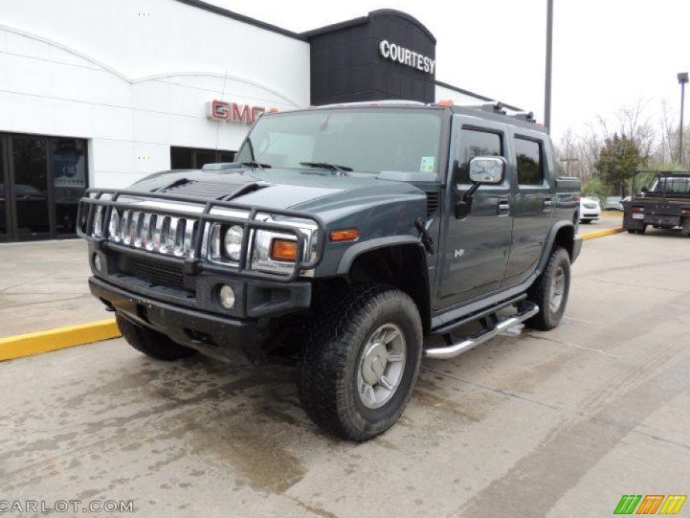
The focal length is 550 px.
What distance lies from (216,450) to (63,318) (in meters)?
3.06

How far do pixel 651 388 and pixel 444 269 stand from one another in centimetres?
190

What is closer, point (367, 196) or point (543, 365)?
point (367, 196)

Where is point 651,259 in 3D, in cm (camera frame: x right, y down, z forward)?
(642, 2, 1176)

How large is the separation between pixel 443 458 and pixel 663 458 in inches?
48.2

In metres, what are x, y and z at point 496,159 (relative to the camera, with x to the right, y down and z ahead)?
(0.92, -0.61, 3.38)

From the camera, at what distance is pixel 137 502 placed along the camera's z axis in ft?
8.11

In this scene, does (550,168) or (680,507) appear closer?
(680,507)

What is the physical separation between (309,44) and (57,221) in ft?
30.5

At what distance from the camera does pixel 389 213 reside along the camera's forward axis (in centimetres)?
306

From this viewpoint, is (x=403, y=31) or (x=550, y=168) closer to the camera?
(x=550, y=168)

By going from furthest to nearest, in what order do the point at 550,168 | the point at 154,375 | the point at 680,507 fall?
the point at 550,168 → the point at 154,375 → the point at 680,507

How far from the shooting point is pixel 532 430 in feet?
11.1

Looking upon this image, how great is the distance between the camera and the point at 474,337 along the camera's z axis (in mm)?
3941

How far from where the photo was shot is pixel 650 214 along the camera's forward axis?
16.9 meters

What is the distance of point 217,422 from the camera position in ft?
10.7

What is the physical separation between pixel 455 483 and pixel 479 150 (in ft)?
7.67

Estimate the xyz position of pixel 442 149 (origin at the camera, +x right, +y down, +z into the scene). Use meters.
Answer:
(0.64, -0.71, 3.63)

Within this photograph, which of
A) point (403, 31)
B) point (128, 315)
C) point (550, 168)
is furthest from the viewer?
point (403, 31)

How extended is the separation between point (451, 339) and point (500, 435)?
2.61ft

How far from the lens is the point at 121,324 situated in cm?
401

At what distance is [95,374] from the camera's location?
3.95 meters

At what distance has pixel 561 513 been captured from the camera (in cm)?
253
